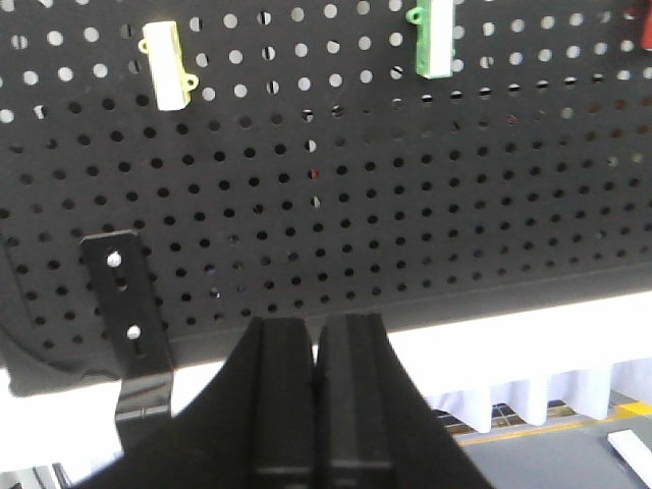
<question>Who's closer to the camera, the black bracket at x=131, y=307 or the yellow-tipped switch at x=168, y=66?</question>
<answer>The yellow-tipped switch sits closer.</answer>
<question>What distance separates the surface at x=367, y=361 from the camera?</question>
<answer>That's 9.0 centimetres.</answer>
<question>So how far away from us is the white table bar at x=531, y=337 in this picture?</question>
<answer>31.3 centimetres, roughly.</answer>
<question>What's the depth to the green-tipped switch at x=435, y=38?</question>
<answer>I'd say 24.1 centimetres.</answer>
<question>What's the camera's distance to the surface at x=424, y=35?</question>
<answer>I'd estimate 24.7 centimetres.</answer>
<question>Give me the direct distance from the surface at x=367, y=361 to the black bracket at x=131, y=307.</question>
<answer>Straight line: 21.9 centimetres.</answer>
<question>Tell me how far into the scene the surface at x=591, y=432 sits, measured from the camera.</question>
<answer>The camera is 128.7 centimetres from the surface at x=591, y=432.</answer>
